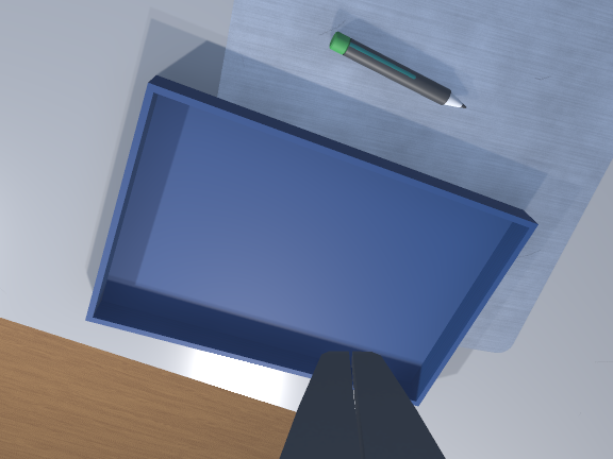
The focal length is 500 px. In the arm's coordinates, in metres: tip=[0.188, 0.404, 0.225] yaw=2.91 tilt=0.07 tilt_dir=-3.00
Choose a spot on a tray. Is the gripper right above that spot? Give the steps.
Tray: pixel (294, 244)
Spot straight below the gripper: (298, 94)
Error right in the image ≈ -0.004 m
Error up in the image ≈ -0.122 m
Image right, in the arm's axes = (cos(yaw), sin(yaw)) = (cos(2.91), sin(2.91)) = (-0.973, 0.230)
Image up, in the arm's axes = (-sin(yaw), cos(yaw)) = (-0.230, -0.973)
Move = error right × image right + error up × image up = -0.004 × (-0.973, 0.230) + (-0.122) × (-0.230, -0.973) = (0.032, 0.118) m
Goal = tip + move = (0.188, 0.404) + (0.032, 0.118) = (0.220, 0.522) m
Length of the move = √(0.032² + 0.118²) = 0.122 m
Lined up (within 0.02 m)? 0.122 ≥ 0.02, so no
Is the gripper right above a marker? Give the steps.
Marker: pixel (393, 70)
Spot straight below the gripper: (298, 94)
Error right in the image ≈ 0.064 m
Error up in the image ≈ 0.019 m
Image right, in the arm's axes = (cos(yaw), sin(yaw)) = (cos(2.91), sin(2.91)) = (-0.973, 0.230)
Image up, in the arm's axes = (-sin(yaw), cos(yaw)) = (-0.230, -0.973)
Move = error right × image right + error up × image up = 0.064 × (-0.973, 0.230) + 0.019 × (-0.230, -0.973) = (-0.067, -0.004) m
Goal = tip + move = (0.188, 0.404) + (-0.067, -0.004) = (0.121, 0.400) m
Length of the move = √((-0.067)² + (-0.004)²) = 0.067 m
Lined up (within 0.02 m)? 0.067 ≥ 0.02, so no
